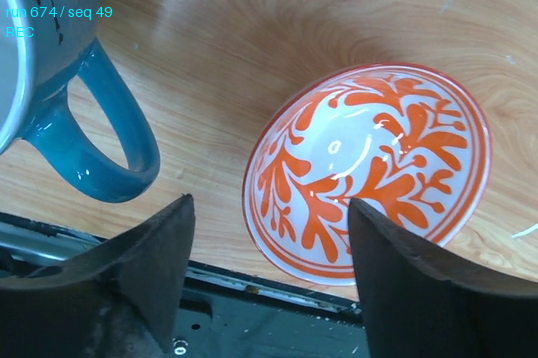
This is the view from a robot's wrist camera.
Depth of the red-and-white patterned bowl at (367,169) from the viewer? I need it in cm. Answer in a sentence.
The z-distance from the camera to the red-and-white patterned bowl at (367,169) is 20.5 centimeters.
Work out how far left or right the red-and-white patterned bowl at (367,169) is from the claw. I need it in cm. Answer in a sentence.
To line the gripper up with the red-and-white patterned bowl at (367,169), it needs to move 5.5 centimeters to the right.
